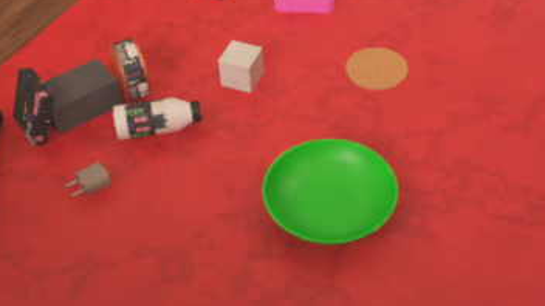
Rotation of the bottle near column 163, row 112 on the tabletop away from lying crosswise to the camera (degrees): 10
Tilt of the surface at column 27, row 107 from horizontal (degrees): 67
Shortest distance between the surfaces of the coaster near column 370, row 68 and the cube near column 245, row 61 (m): 0.123
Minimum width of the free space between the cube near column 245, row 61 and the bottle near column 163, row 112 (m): 0.067
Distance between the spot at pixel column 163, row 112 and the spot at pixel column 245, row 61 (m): 0.144
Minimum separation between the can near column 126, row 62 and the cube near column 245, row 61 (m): 0.101
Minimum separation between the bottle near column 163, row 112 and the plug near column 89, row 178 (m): 0.048
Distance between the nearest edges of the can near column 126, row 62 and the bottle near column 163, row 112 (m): 0.019
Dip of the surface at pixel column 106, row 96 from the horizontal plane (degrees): 89
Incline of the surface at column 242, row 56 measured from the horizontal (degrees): 0
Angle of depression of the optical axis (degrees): 48
